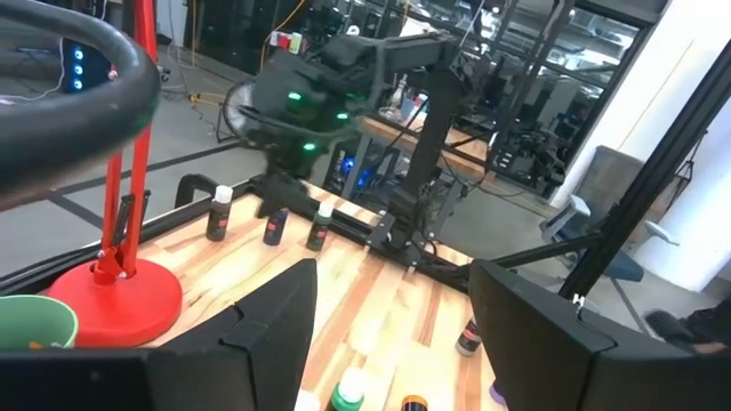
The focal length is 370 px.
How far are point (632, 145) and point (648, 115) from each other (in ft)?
0.980

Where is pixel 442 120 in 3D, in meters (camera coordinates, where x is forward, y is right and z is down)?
(0.677, 0.137, -0.162)

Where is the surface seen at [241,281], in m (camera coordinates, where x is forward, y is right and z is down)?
(0.600, -0.205, 0.118)

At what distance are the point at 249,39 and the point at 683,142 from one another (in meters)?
4.940

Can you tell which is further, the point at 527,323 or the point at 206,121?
the point at 206,121

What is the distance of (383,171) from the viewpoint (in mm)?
3201

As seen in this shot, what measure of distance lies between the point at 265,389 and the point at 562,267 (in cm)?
336.0

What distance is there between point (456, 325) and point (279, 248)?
36.6 cm

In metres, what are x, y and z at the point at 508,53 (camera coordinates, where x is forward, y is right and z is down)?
(3.744, 1.435, -1.589)

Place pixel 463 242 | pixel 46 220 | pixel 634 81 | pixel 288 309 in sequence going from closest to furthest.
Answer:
pixel 288 309 → pixel 46 220 → pixel 463 242 → pixel 634 81

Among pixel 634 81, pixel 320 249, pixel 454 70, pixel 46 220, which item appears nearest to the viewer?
pixel 454 70

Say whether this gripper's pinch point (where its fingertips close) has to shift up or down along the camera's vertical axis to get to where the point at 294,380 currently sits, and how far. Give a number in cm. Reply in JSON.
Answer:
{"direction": "down", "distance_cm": 1.9}

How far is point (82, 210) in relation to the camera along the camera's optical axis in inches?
78.23

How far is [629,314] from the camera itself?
108.65 inches

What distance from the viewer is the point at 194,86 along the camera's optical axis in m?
4.248

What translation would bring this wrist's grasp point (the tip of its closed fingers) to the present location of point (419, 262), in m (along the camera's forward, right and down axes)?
(0.695, 0.102, 0.096)

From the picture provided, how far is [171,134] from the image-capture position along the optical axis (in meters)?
3.090

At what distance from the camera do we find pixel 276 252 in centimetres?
70.0

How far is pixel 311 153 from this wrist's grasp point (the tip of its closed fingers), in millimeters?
397

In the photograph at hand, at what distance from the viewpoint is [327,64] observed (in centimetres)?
46.9

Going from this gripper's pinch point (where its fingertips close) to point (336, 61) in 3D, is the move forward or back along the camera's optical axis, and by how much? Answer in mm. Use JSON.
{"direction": "forward", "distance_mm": 355}

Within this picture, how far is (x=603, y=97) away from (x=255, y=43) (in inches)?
158.92

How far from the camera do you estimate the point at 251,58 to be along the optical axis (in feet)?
15.470

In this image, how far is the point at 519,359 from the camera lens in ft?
0.265

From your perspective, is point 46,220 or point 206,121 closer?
point 46,220

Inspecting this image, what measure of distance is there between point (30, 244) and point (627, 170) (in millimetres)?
3816

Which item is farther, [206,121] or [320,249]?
[206,121]
